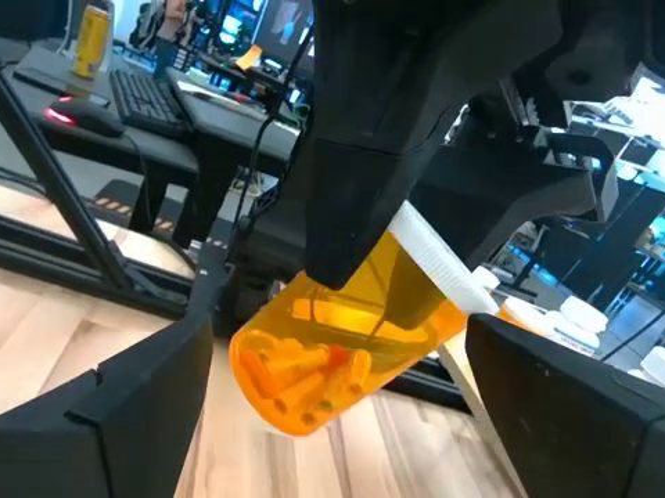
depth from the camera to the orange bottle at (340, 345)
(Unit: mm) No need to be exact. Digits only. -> 129
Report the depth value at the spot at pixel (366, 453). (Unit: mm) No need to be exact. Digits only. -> 471
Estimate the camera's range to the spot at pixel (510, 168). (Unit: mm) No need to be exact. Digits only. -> 158
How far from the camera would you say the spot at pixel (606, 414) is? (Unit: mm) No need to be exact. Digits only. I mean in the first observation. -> 67
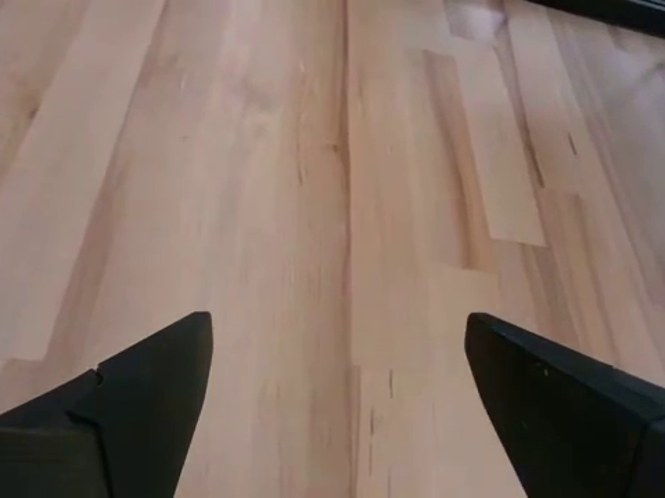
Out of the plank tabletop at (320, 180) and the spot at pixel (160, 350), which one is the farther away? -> plank tabletop at (320, 180)
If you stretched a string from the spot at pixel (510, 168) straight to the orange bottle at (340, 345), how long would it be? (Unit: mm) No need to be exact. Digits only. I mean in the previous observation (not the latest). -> 86
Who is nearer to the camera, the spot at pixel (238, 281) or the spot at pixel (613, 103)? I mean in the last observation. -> spot at pixel (238, 281)
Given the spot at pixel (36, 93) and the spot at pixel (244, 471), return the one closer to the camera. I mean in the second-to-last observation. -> spot at pixel (244, 471)
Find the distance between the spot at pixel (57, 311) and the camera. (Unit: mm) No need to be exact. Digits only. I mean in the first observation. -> 433
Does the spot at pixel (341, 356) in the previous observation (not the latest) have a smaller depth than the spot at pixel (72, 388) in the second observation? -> No.
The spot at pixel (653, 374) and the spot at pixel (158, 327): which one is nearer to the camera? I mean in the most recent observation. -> spot at pixel (158, 327)
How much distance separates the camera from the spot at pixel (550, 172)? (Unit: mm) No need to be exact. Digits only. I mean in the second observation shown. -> 339
